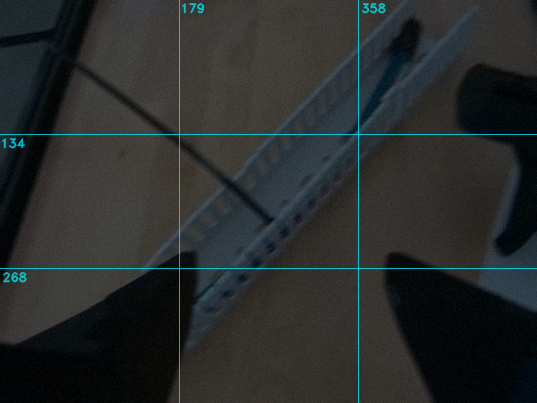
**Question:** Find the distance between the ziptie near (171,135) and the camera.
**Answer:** Maybe 33.6 cm.

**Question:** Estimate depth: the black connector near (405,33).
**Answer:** I'd say 32.2 cm.

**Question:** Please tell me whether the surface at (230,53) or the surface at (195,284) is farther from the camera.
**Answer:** I'd go with the surface at (230,53).

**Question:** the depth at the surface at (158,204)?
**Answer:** That's 31.5 cm.

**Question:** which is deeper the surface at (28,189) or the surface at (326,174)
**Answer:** The surface at (28,189) lies farther out.

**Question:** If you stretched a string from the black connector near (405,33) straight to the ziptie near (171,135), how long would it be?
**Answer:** About 22.9 cm, straight-line.

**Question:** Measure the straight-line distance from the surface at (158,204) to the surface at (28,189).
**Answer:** roughly 14.5 cm

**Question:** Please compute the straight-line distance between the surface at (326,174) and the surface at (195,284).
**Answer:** approx 16.7 cm

